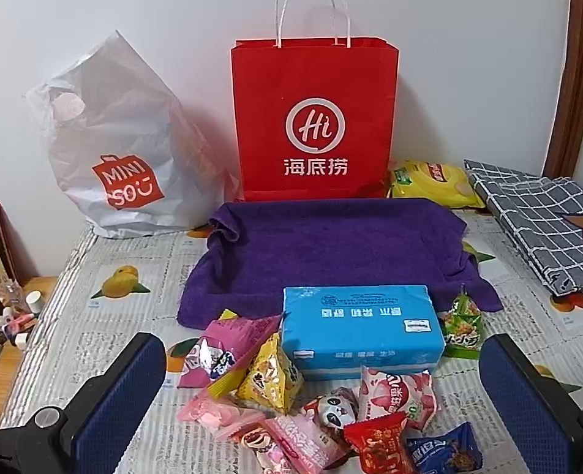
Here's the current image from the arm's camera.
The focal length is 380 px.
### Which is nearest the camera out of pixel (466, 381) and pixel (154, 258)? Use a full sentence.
Looking at pixel (466, 381) and pixel (154, 258), what sits nearer the lens is pixel (466, 381).

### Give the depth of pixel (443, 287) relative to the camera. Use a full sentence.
The depth of pixel (443, 287) is 40.9cm.

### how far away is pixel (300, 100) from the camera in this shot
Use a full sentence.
Relative to the camera, pixel (300, 100) sits at a depth of 49.2cm.

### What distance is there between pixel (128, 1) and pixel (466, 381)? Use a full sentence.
A string stretched from pixel (128, 1) to pixel (466, 381) would measure 71.6cm.

